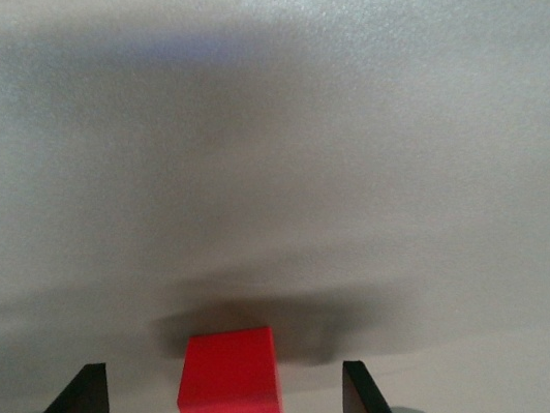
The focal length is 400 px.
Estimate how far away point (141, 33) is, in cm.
11.9
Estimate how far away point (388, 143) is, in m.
0.133
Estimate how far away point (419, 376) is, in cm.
17.4
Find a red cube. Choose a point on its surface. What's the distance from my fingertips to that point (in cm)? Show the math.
Where the fingertips would meet: at (225, 369), depth ≈ 16.4 cm
Red cube: at (230, 396), depth ≈ 13.5 cm
Ahead = object depth − fingertip depth = 13.5 − 16.4 = -2.9 cm
Right of the fingertips ≈ 0.4 cm
Down from the fingertips ≈ -0.1 cm
Straight-line distance = √(ahead² + right² + down²) = √((-2.9)² + 0.4² + (-0.1)²) = 2.9 cm
